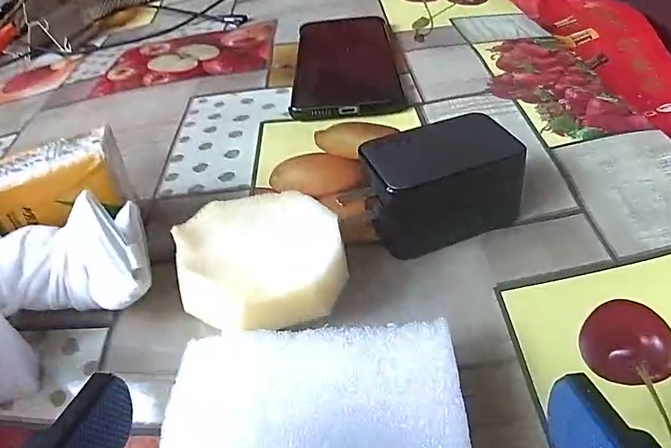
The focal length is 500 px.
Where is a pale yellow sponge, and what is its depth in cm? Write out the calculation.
Position in the image: (262, 262)
Endpoints: (178, 275), (343, 250)
Size in the image = √((343 − 178)² + (275 − 250)²) = 167 px
Physical size ≈ 6.2 cm
Distance = focal length × physical size ÷ size in the image = 500 × 6.2 ÷ 167 = 18.6 cm
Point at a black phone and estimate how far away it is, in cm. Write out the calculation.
Position in the image: (347, 72)
Endpoints: (295, 72), (395, 62)
Size in the image = √((395 − 295)² + (72 − 62)²) = 100 px
Physical size ≈ 7.3 cm
Distance = focal length × physical size ÷ size in the image = 500 × 7.3 ÷ 100 = 36.5 cm
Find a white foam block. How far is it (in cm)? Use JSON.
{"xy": [334, 412], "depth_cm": 13.6}
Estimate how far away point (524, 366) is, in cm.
16.1
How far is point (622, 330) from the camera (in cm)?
16.3
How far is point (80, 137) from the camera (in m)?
0.210
